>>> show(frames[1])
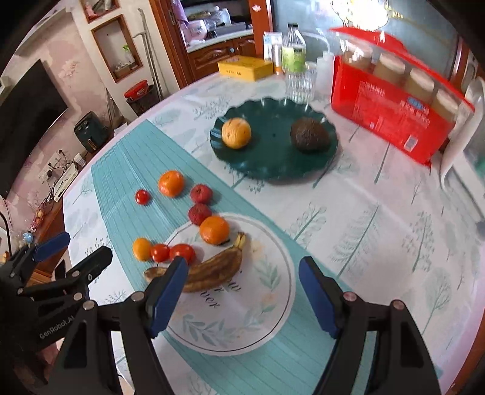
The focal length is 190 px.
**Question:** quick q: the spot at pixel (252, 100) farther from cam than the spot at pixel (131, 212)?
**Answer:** yes

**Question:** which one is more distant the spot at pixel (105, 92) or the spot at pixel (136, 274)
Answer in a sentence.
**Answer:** The spot at pixel (105, 92) is more distant.

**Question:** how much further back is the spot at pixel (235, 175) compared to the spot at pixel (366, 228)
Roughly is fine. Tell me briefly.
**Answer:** Roughly 7 cm farther from the camera.

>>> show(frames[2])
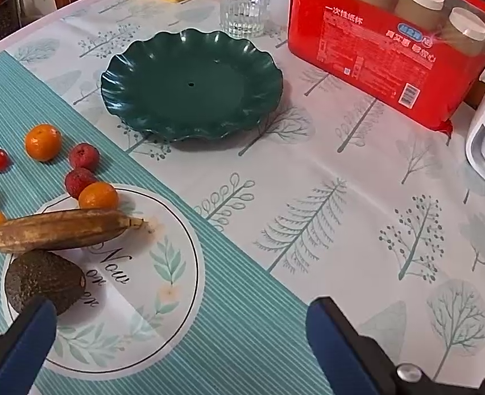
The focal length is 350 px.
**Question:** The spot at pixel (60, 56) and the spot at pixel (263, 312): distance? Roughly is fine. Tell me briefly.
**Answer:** approx 50 cm

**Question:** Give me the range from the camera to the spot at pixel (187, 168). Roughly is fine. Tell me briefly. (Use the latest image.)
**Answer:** Close to 38 cm.

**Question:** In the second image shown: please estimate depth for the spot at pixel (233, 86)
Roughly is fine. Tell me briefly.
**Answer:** Roughly 46 cm from the viewpoint.

